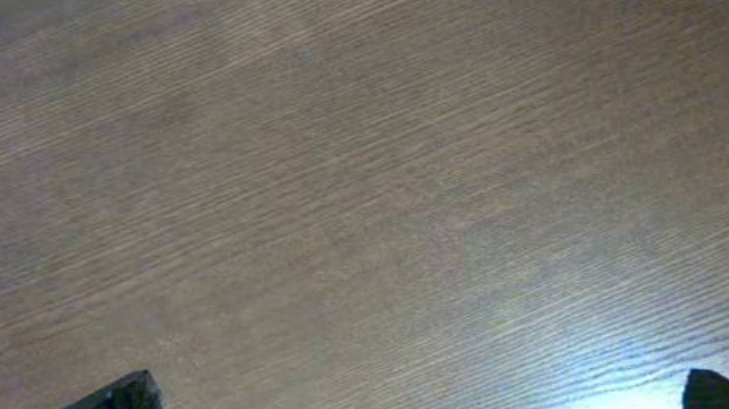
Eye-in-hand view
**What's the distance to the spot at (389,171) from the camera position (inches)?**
12.1 in

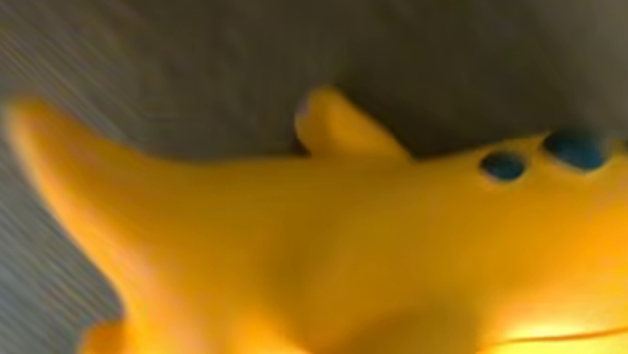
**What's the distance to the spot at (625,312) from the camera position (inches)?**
4.0 in

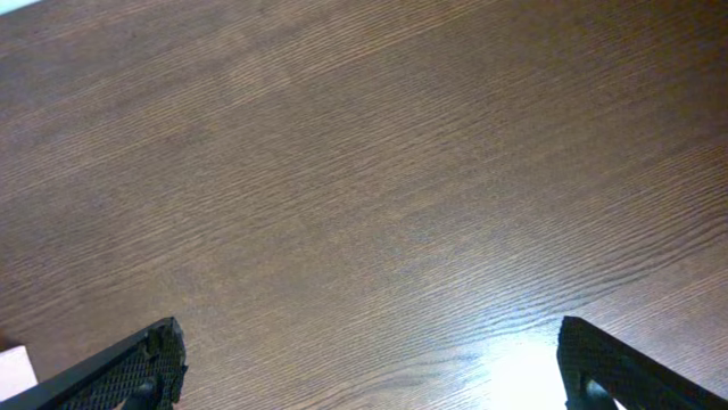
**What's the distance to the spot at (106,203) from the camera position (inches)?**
12.0 in

